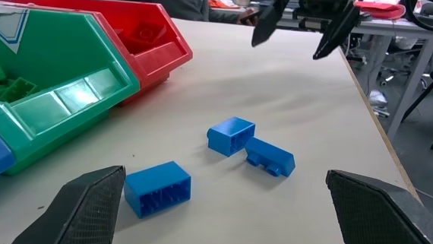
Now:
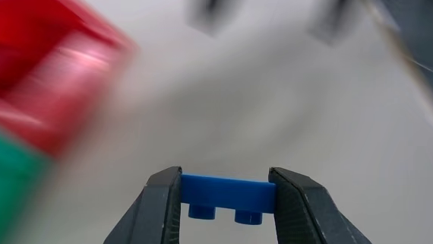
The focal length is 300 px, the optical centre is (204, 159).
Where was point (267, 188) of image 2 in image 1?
on the gripper
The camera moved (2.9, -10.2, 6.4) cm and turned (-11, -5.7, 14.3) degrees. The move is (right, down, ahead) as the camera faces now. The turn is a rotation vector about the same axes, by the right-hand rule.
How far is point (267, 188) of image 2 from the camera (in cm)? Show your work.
Same point in image 1: it moves with the camera, so can't triangulate
Depth ≈ 9.8 cm
